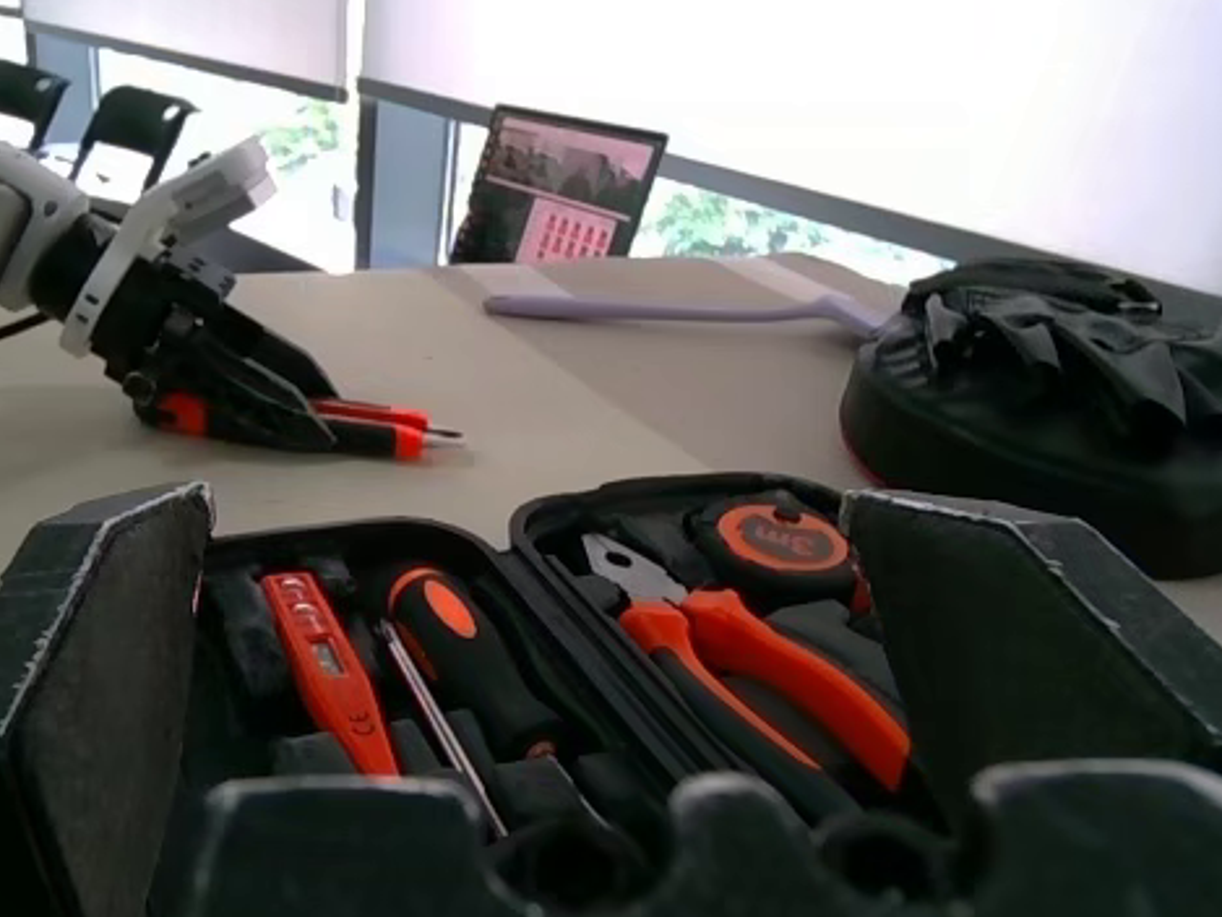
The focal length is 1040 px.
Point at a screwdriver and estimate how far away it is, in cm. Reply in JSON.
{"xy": [449, 634], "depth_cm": 29.3}
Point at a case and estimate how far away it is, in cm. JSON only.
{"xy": [53, 850], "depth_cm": 6.1}
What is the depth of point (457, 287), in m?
0.716
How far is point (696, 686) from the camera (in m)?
0.276
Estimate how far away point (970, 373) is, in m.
0.468
